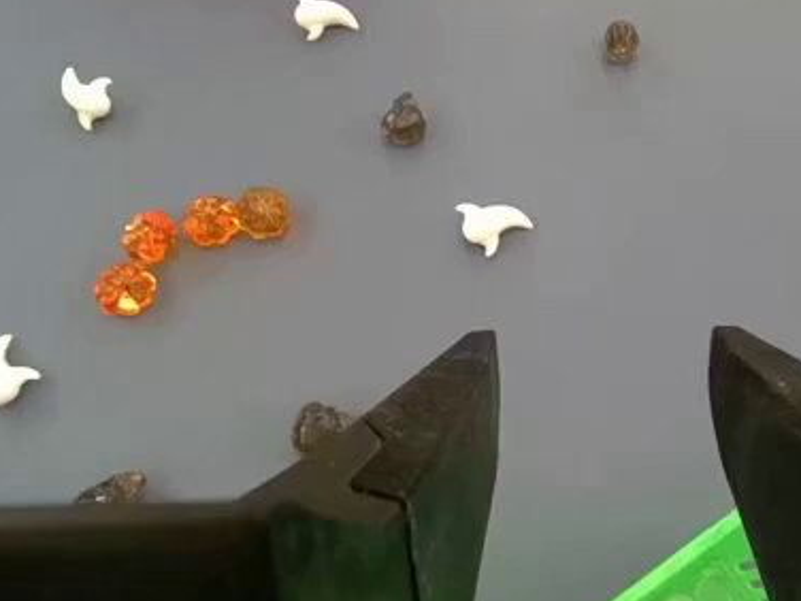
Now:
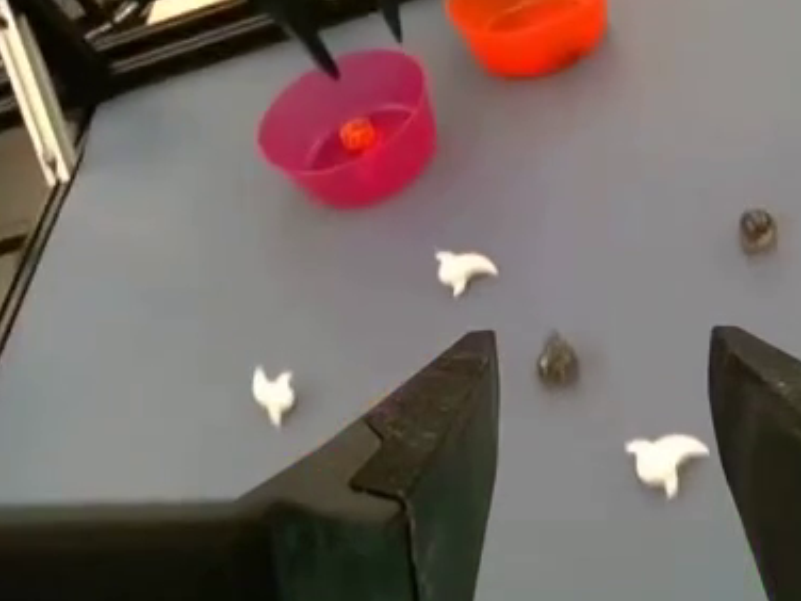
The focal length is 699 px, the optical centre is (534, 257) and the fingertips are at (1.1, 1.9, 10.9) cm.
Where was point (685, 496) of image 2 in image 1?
[504, 257]
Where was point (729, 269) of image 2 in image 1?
[587, 78]
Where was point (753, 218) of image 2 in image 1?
[619, 30]
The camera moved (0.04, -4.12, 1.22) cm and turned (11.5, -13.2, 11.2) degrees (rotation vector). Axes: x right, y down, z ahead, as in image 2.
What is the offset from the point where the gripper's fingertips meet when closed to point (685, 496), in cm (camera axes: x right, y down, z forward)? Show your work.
In image 1: (504, 257)
Lens distortion: small
Corrected for the turn = (504, 257) rotated by (-11.5, 13.2, -11.2) degrees = (682, 390)
Shift in y = 390 - 496 = -106 px
Pixels from centre = 390 - 257 = 133 px
Depth = (focal length × move down - pixels from centre × move ahead) / shift = (699 × (-4.12) - 133 × 1.22) / (-106) = (-2879.88 - 162.26) / (-106) = -3042.14 / (-106) = 28.7 cm
Right of the camera = (x - centre x) × depth / focal length = (685 - 534) × 28.7 / 699 = 6.2 cm
Down from the camera = (y - centre y) × depth / focal length = (496 - 257) × 28.7 / 699 = 9.8 cm
From the fingertips = (right, down, depth) - fingertips = (6.2, 9.8, 28.7) - (1.1, 1.9, 10.9) = (5.1, 7.9, 17.8) cm
Would closing now pinch that exact spot? no
